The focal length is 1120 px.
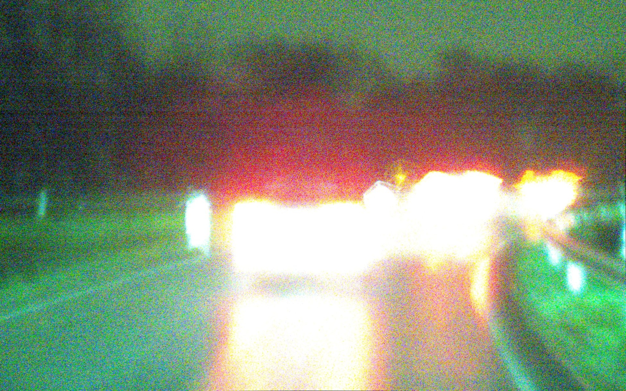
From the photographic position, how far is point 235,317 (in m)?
12.1

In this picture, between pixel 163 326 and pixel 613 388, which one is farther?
pixel 163 326

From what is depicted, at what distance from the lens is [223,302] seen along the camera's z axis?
13.7 metres

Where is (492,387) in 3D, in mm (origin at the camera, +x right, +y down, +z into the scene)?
(1346, 1451, 8303)

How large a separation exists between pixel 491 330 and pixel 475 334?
27cm

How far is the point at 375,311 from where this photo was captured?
12.7m

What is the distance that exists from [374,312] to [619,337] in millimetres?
3724

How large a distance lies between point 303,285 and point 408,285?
2436mm

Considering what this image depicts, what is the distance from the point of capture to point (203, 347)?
32.8 ft

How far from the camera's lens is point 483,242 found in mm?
33138

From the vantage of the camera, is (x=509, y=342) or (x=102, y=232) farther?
(x=102, y=232)

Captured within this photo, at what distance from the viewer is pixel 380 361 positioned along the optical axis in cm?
953

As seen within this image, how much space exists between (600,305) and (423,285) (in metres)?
3.94

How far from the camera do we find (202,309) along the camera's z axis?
12.9m

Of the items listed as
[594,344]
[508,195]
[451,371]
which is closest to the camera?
[451,371]

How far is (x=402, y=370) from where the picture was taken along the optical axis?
9.01 metres

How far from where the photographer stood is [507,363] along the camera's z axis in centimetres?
944

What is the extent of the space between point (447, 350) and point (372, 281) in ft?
15.5

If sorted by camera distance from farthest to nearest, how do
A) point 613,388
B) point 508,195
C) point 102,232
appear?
point 508,195
point 102,232
point 613,388

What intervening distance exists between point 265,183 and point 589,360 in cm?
592

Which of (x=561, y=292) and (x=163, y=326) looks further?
(x=561, y=292)

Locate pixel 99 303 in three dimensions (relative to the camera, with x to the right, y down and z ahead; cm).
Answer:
(-247, 130, 1304)

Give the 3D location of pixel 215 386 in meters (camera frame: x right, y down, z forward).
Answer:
(-0.69, 1.40, 8.09)
